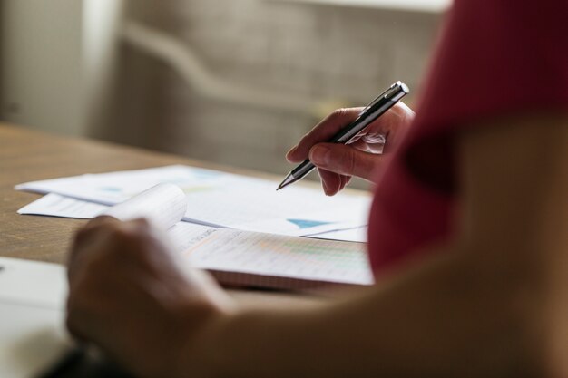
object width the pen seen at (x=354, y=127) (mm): 10
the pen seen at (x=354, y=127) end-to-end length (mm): 130
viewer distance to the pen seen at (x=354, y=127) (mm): 1085
